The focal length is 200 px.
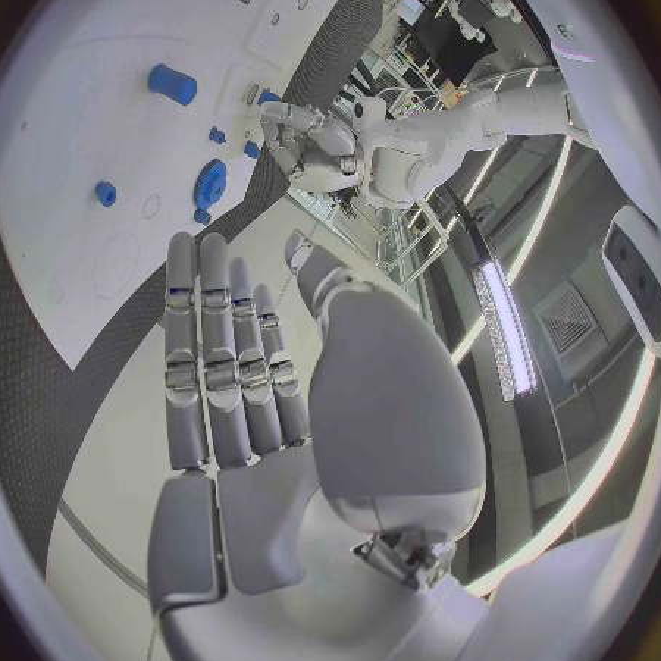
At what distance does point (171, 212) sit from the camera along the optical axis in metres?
0.180

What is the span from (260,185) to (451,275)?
3097mm

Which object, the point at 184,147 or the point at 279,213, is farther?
the point at 279,213

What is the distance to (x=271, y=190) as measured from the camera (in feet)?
1.776

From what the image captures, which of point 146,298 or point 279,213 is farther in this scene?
point 279,213

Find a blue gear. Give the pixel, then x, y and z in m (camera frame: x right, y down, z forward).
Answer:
(215, 181), at (-0.157, -0.166, 0.214)

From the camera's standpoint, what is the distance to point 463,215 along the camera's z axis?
608 millimetres

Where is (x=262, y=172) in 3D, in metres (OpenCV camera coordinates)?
(-0.159, -0.303, 0.397)

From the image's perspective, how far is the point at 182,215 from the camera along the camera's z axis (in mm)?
208

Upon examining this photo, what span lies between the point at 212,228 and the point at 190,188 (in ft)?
0.459

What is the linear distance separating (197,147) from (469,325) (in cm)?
297.6

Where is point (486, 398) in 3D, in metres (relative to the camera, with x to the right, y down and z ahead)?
(1.908, 0.664, 1.941)

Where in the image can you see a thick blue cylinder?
(172, 82)

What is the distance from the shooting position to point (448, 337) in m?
2.440

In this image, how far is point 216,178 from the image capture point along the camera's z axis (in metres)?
0.214

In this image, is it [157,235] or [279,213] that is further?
[279,213]

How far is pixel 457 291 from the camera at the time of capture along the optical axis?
2596 mm

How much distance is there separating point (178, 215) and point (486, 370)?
280.5 centimetres

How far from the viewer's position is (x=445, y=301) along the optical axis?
2.632m
